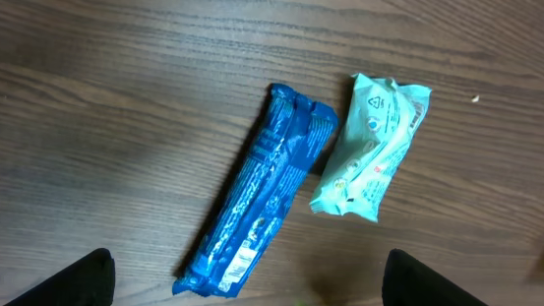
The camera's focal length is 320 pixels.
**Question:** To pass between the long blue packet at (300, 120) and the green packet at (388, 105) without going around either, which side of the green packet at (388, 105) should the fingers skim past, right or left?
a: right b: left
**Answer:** b

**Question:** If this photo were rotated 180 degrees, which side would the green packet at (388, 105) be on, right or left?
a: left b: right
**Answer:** a

